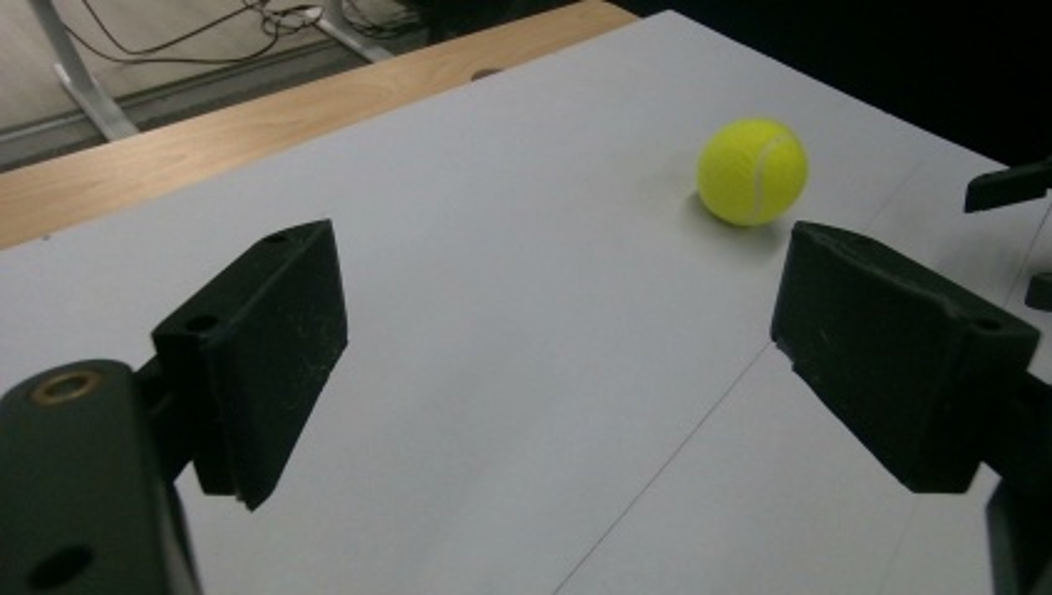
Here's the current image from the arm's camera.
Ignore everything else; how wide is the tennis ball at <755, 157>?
Close to 63 mm.

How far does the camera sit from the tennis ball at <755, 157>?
Looks like 316 mm.

